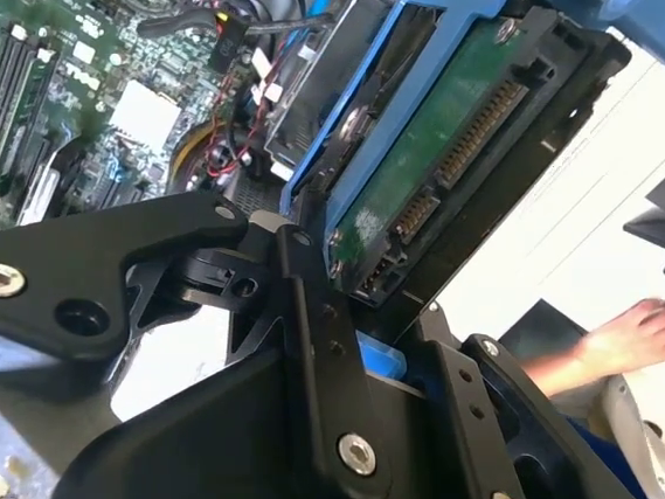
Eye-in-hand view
**Give me the depth of point (239, 320).**
0.111 m

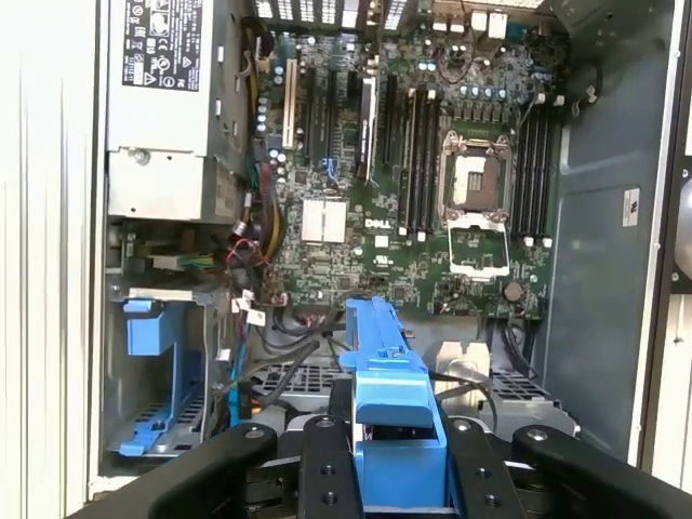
**Give me the depth of point (663, 295).**
0.320 m

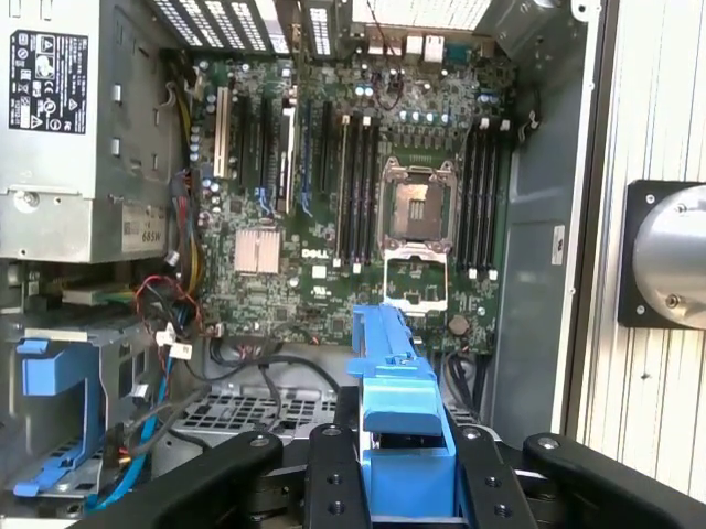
**Give me the depth of point (41, 123).**
0.289 m

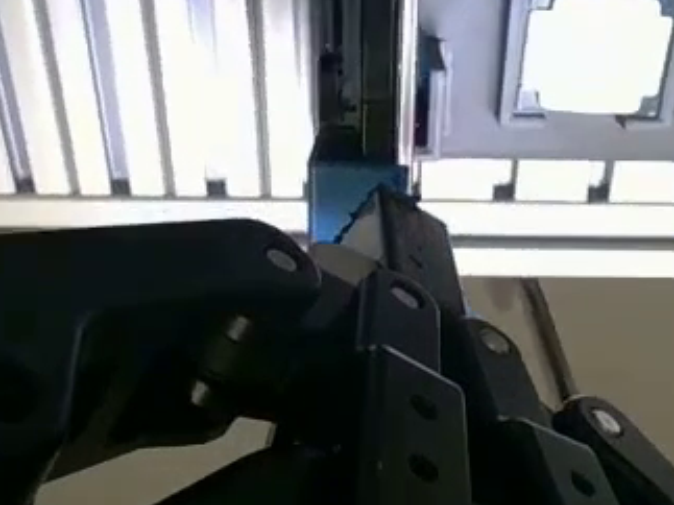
**Give me the depth of point (656, 249).**
0.347 m

